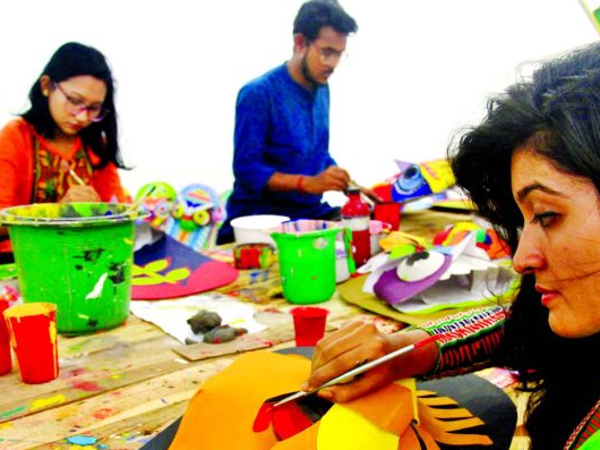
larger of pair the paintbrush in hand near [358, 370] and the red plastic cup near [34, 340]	the paintbrush in hand
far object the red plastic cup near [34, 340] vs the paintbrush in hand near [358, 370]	the red plastic cup
